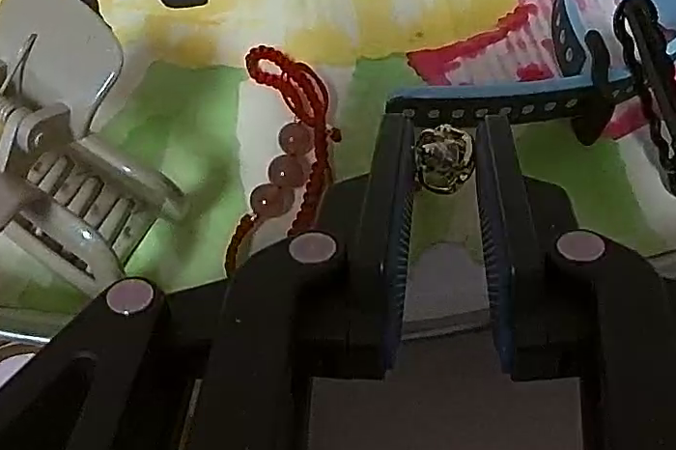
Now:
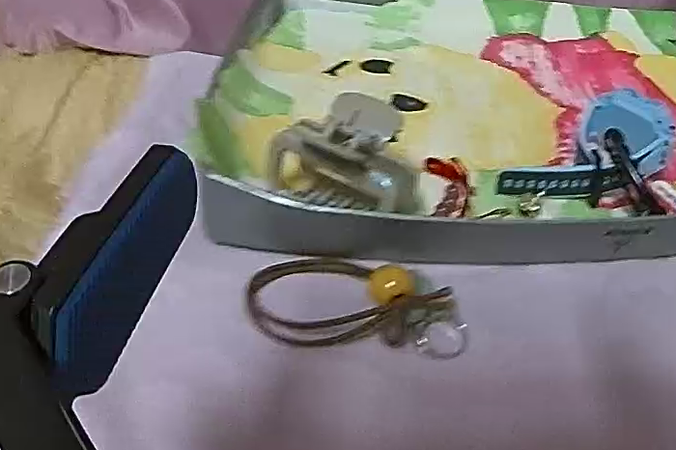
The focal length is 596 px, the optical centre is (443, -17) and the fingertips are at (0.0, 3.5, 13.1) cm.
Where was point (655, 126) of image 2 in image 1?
out of view
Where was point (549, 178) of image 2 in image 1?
[497, 102]
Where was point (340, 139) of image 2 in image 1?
out of view
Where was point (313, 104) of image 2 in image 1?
out of view
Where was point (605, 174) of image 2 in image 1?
[613, 87]
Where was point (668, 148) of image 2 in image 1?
out of view
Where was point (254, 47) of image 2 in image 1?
out of view
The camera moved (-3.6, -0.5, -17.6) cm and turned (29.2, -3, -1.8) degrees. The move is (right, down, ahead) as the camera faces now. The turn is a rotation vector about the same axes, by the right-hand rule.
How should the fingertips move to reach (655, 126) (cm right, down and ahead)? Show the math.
Match in image 1: out of view, so can't triangulate
Estimated depth ≈ 30.9 cm
Right of the camera ≈ 11.7 cm
Down from the camera ≈ 8.0 cm
From the fingertips = (right, down, depth) − fingertips = (11.7, 8.0, 30.9) − (0.0, 3.5, 13.1) = (11.7, 4.5, 17.8) cm
Would closing now pinch that exact spot? no
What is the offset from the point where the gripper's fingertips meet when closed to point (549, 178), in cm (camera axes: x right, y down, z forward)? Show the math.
Match in image 1: (497, 102)
Lens distortion: small
Corrected for the turn = (497, 102) rotated by (-29.2, 3, 1.8) degrees = (539, 498)
Parallax in y = 498 − 178 = 320 px
Pixels from centre = 498 − (-17) = 515 px
Depth = (focal length × move down − pixels from centre × move ahead) ÷ parallax = (596 × (-0.5) − 515 × (-17.6)) ÷ 320 = (-298 − (-9064)) ÷ 320 = 8766 ÷ 320 = 27.4 cm
Right of the camera ≈ 5.1 cm
Down from the camera ≈ 9.4 cm
From the fingertips = (right, down, depth) − fingertips = (5.1, 9.4, 27.4) − (0.0, 3.5, 13.1) = (5.1, 5.9, 14.3) cm
Would closing now pinch that exact spot? no
